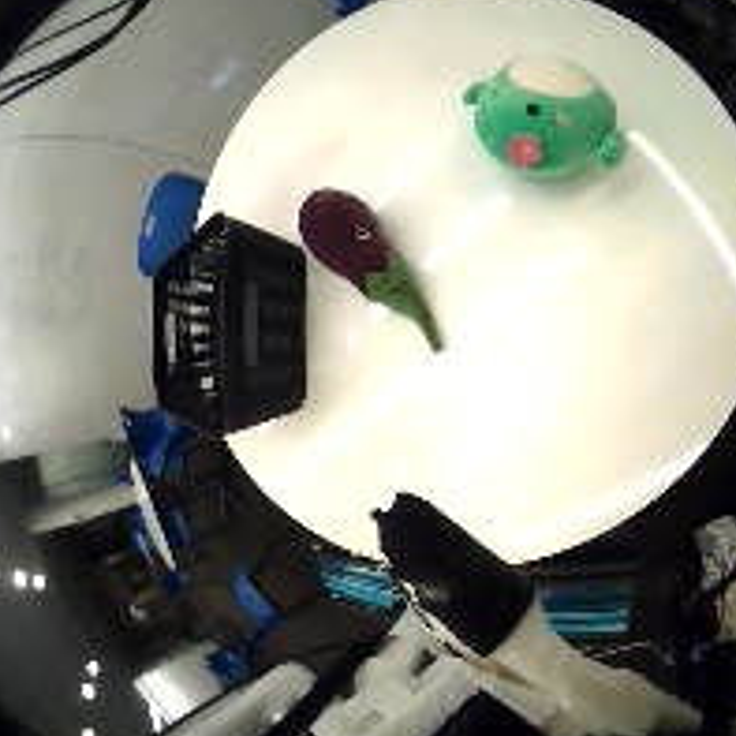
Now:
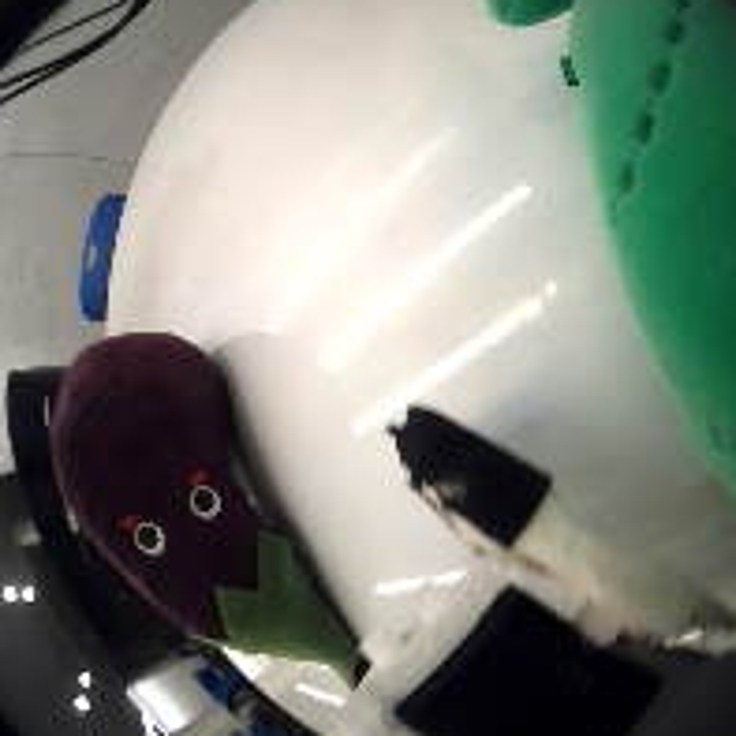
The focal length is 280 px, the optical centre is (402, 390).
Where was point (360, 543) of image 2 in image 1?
[437, 252]
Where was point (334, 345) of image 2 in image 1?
[429, 194]
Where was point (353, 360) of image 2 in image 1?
[435, 196]
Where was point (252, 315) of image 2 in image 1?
[390, 194]
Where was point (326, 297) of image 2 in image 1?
[426, 182]
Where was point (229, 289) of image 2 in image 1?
[375, 188]
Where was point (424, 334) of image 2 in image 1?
[456, 185]
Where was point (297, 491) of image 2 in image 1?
[410, 246]
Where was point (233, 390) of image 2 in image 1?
[377, 223]
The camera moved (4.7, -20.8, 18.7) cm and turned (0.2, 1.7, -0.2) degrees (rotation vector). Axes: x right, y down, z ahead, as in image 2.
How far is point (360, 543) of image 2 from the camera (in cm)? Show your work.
Match in image 1: (437, 252)
Lens distortion: too large to triangulate
Depth: about 10.0 cm
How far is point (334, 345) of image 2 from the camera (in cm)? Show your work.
Match in image 1: (429, 194)
Lens distortion: too large to triangulate
Depth: about 9.4 cm
